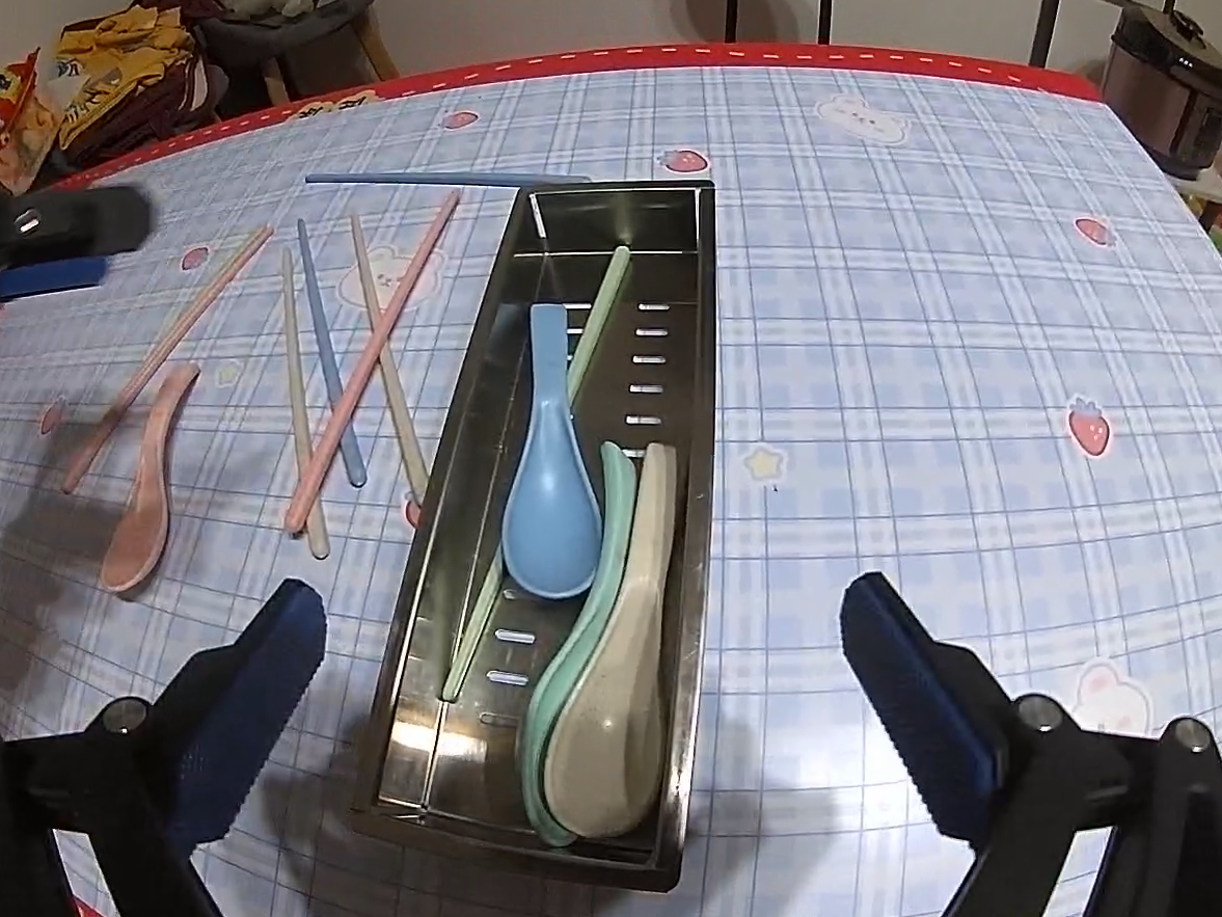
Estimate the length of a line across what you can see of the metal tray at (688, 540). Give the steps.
Actual size ≈ 9.7 cm
Opposite edges: (425, 497), (709, 541)
Size in the image = √((709 − 425)² + (541 − 497)²) = 287 px
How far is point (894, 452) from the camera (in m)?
0.239
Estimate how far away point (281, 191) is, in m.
0.434
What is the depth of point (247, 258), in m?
0.388
